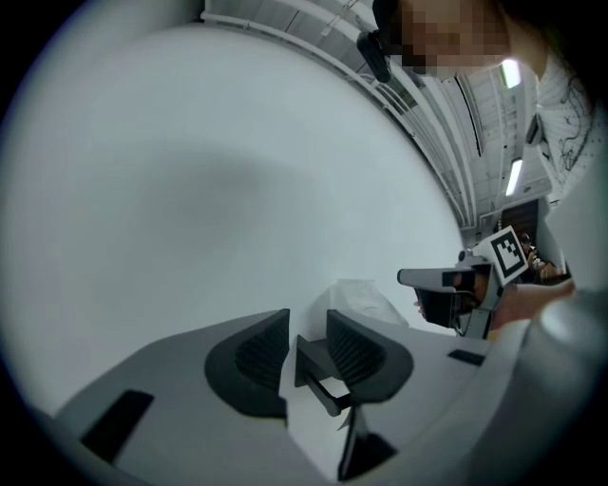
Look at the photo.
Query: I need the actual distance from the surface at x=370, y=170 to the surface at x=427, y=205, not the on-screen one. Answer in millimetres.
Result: 632
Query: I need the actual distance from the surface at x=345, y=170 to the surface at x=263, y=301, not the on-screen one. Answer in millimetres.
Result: 324
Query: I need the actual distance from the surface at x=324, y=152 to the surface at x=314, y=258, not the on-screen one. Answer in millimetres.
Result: 245
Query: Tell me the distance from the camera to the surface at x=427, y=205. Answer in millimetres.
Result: 702
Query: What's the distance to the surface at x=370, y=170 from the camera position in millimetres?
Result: 389
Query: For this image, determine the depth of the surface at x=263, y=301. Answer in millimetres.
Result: 167
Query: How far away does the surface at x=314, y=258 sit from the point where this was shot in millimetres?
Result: 218
